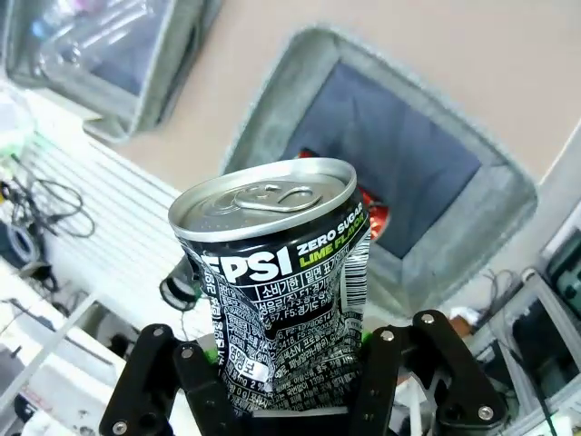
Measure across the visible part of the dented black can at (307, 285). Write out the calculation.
Actual span ≈ 5.5 cm
Endpoints: (212, 317), (364, 267)
Span in the image = √((364 − 212)² + (317 − 267)²) = 160 px
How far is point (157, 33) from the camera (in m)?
0.343
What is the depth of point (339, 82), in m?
0.335
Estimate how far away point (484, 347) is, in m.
1.242
